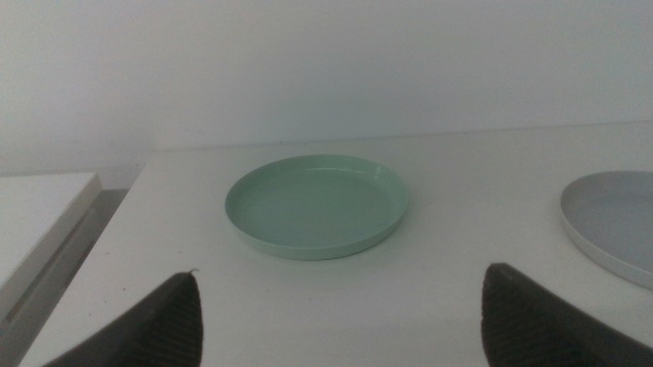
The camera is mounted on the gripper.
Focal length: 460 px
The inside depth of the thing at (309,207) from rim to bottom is 1.6 centimeters.
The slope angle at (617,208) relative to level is 1 deg.
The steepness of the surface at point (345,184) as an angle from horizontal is 2 deg.
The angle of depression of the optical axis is 29 deg.
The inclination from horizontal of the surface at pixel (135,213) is 0 deg.
